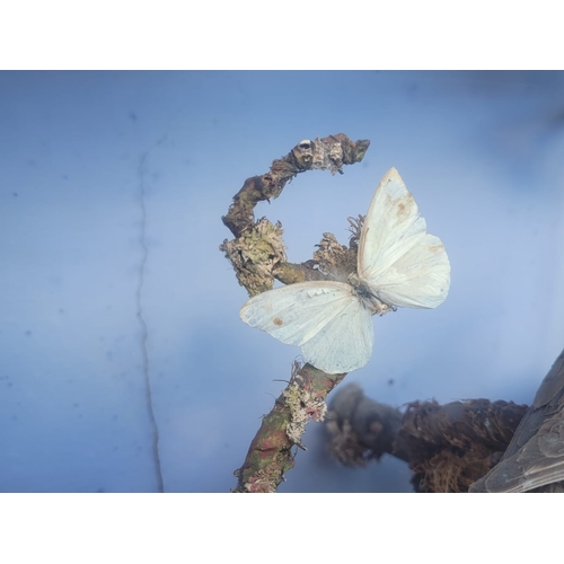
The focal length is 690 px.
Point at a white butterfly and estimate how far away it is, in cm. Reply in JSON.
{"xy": [368, 292], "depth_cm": 17.9}
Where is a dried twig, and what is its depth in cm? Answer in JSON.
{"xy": [261, 275], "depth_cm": 18.1}
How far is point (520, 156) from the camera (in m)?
0.233
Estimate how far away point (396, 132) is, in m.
0.226
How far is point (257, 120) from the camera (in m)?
0.222
